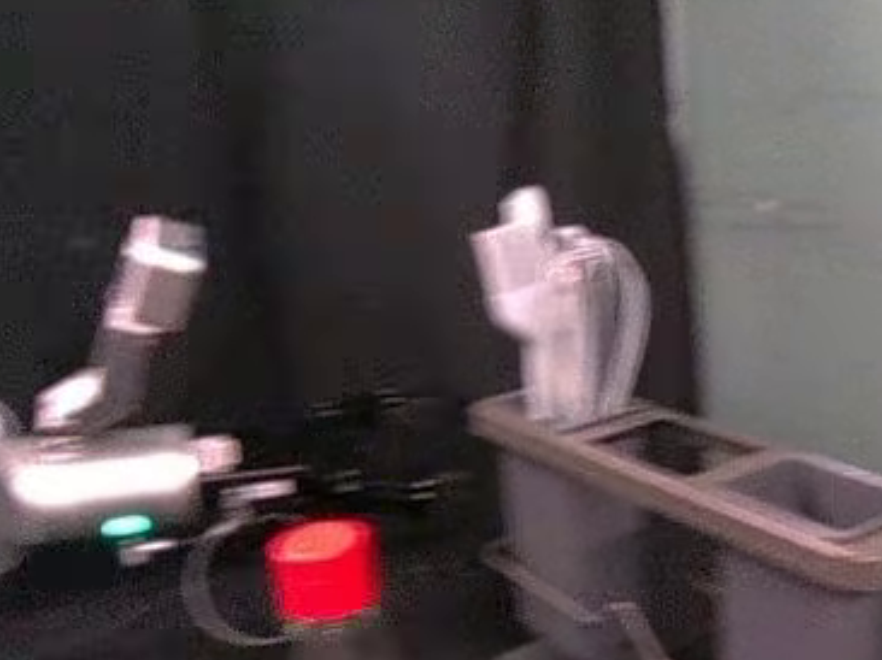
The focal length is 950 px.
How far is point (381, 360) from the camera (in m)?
1.075
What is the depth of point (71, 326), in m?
0.895
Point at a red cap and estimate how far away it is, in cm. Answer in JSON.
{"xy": [324, 564], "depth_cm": 30.2}
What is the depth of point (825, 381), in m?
1.065
